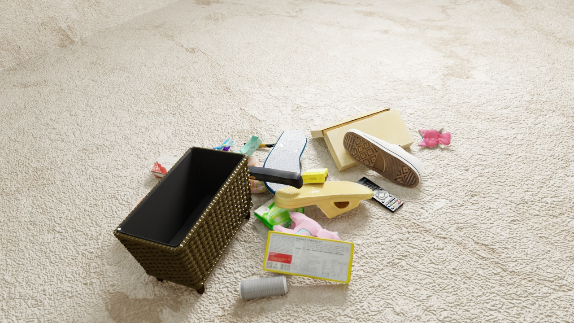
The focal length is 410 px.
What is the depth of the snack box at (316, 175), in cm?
116.8
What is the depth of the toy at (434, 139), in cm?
127.5
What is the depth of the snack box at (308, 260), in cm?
94.6
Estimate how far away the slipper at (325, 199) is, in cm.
109.7
